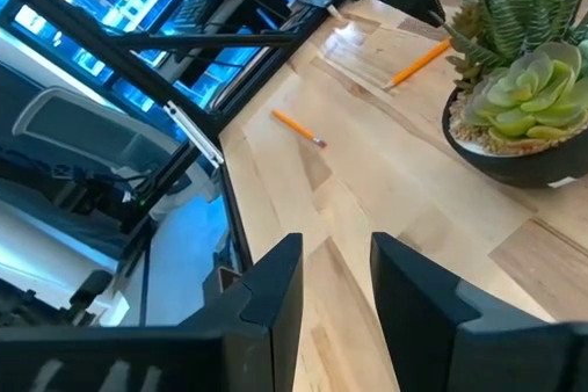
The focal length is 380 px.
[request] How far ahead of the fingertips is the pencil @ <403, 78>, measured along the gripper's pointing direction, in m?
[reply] 0.336
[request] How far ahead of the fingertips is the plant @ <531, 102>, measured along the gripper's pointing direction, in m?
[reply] 0.102
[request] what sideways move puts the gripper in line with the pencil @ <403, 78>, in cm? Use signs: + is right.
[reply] 9.8
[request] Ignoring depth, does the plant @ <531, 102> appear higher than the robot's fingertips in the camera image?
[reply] yes
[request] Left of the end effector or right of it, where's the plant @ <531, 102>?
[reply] right
